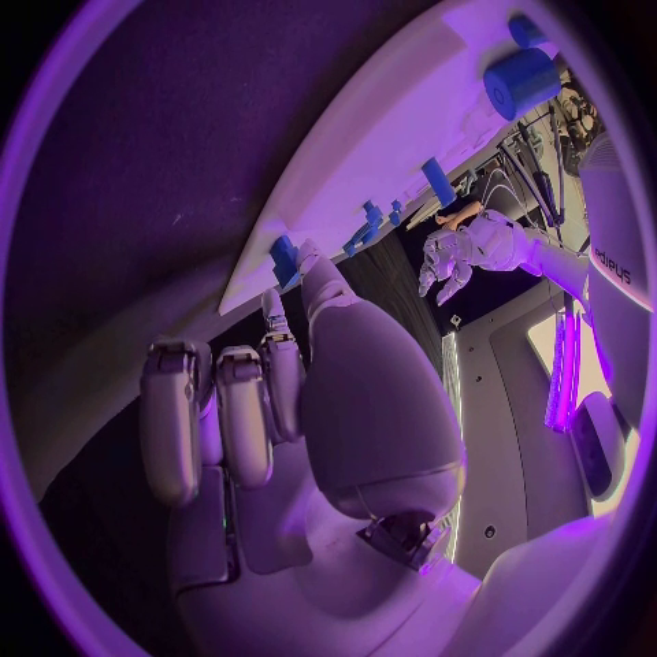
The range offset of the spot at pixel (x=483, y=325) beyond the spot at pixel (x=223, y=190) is 218.7 centimeters.
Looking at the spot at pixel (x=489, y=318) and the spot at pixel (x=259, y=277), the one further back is the spot at pixel (x=489, y=318).
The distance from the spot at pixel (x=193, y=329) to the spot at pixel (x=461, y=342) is 324.5 centimeters.
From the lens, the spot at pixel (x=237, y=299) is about 17.0 centimeters away.
